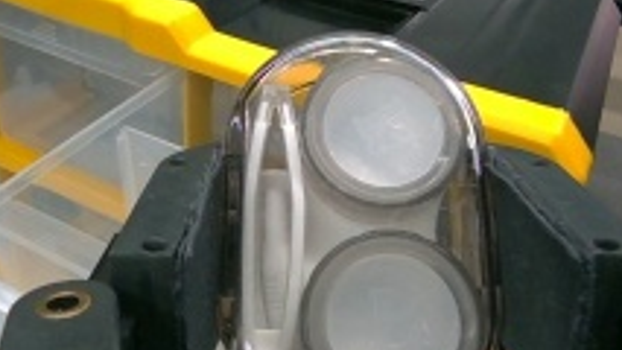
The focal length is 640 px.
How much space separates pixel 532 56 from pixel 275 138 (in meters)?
0.139

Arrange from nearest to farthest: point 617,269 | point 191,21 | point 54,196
point 617,269 → point 54,196 → point 191,21

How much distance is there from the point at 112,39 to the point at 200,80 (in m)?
0.035

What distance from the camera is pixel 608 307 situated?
2.82 inches

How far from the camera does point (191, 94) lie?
0.766 feet

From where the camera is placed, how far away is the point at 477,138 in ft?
0.327

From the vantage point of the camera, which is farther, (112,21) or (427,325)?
(112,21)

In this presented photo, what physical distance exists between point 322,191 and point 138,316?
0.035 meters

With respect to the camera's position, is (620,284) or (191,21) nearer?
(620,284)

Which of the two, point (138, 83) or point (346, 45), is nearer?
point (346, 45)

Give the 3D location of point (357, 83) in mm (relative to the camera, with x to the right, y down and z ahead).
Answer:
(8, -15, 105)

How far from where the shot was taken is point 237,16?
0.768ft

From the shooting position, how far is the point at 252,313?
0.093 meters

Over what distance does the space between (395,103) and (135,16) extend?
142mm

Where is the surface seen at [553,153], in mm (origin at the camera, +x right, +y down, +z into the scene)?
(65, -6, 170)

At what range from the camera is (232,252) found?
0.320 feet

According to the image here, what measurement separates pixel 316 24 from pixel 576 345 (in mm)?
182

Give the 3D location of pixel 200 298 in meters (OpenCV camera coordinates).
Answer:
(-0.014, 0.016, 0.081)

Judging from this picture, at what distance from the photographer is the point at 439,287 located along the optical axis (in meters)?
0.092

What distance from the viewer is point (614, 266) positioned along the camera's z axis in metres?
0.070

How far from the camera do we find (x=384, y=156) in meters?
0.099

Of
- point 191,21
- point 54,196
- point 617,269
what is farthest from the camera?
point 191,21
